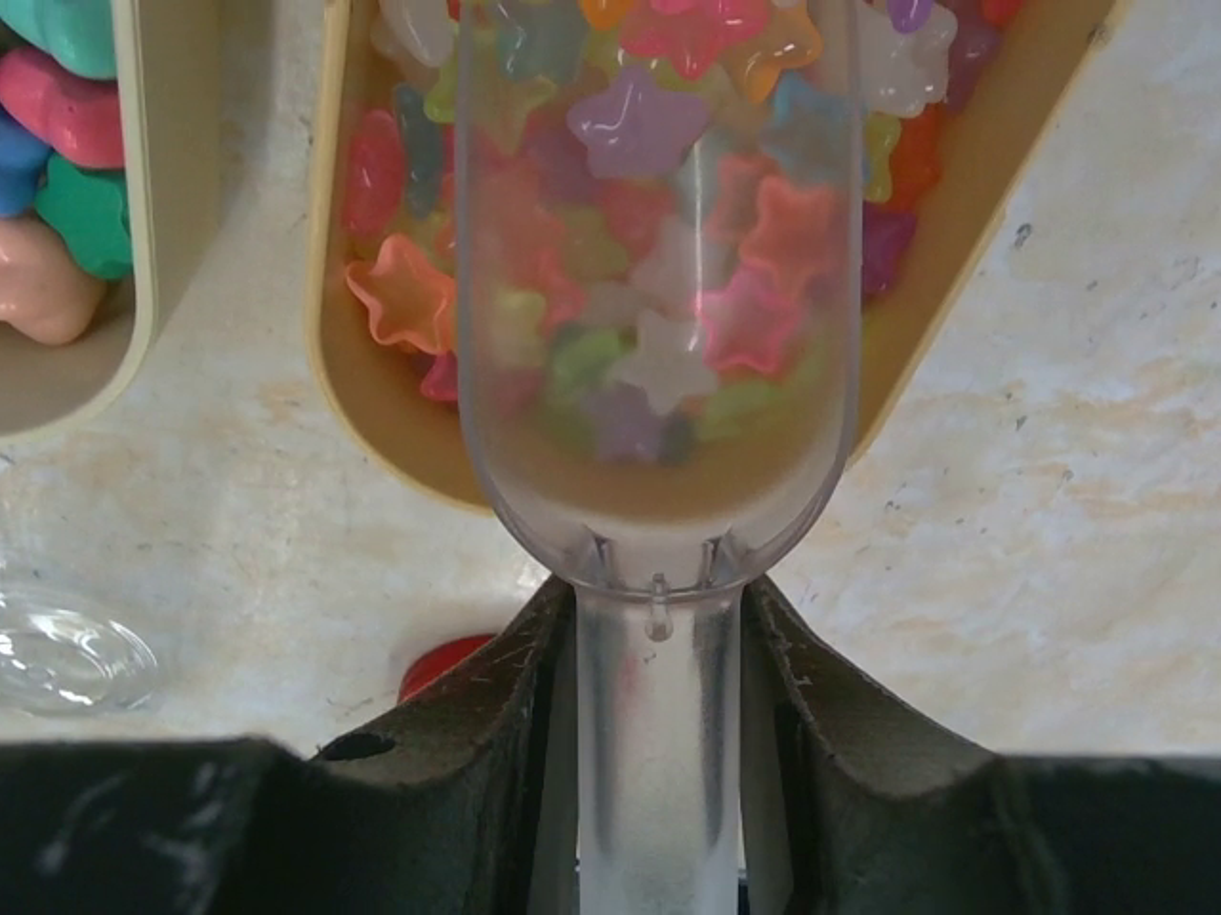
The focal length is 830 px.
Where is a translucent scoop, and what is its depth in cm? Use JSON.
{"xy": [661, 113], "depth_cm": 10.4}
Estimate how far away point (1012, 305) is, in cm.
19.6
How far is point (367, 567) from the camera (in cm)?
22.3
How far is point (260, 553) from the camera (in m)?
0.216
